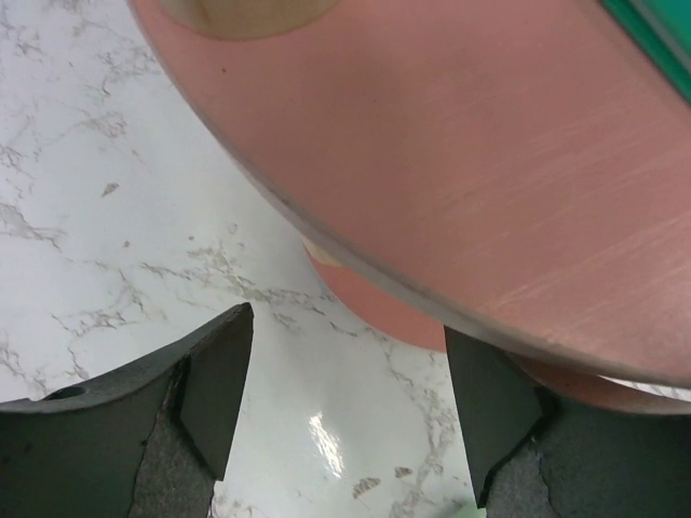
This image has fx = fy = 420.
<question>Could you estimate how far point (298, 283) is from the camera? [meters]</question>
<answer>0.243m.</answer>
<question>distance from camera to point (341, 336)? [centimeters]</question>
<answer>23.6cm.</answer>
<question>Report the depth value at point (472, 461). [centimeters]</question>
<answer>11.6cm.</answer>
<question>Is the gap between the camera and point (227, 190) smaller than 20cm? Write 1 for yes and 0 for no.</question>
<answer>0</answer>
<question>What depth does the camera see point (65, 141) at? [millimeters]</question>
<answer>267mm.</answer>
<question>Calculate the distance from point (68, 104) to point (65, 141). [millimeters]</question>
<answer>27mm.</answer>
